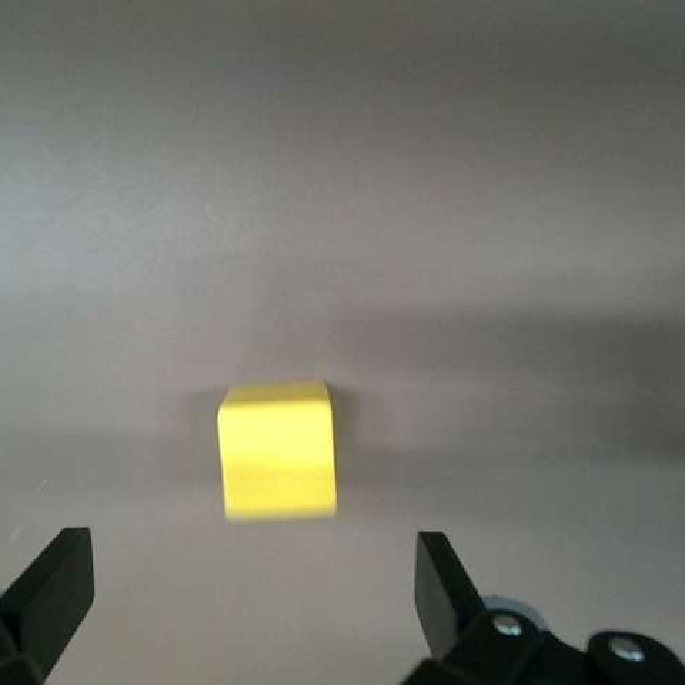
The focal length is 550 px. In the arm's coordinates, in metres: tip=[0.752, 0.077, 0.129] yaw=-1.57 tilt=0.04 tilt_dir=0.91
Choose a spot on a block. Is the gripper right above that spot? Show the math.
Block: at (277, 450)
Spot straight below the gripper: (275, 469)
Offset right in the image ≈ 0.001 m
Offset up in the image ≈ 0.009 m
Image right, in the arm's axes = (cos(yaw), sin(yaw)) = (cos(-1.57), sin(-1.57)) = (0.001, -1.000)
Image up, in the arm's axes = (-sin(yaw), cos(yaw)) = (1.000, 0.001)
Move = offset right × image right + offset up × image up = 0.001 × (0.001, -1.000) + 0.009 × (1.000, 0.001) = (0.009, -0.001) m
Target = tip + move = (0.752, 0.077) + (0.009, -0.001) = (0.761, 0.076) m
Length of the move = √(0.009² + (-0.001)²) = 0.009 m
Lined up (within 0.02 m)? 0.009 < 0.02, so yes
